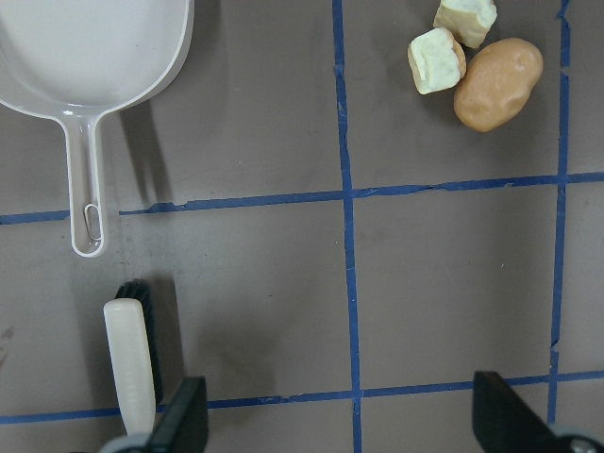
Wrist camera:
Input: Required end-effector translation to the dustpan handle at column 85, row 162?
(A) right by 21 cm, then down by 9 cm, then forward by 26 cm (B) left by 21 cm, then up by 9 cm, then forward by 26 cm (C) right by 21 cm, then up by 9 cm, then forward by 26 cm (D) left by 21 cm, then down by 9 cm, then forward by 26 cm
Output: B
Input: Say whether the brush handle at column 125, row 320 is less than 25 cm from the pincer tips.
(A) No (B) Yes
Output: A
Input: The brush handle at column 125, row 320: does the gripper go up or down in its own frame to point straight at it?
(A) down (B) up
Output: A
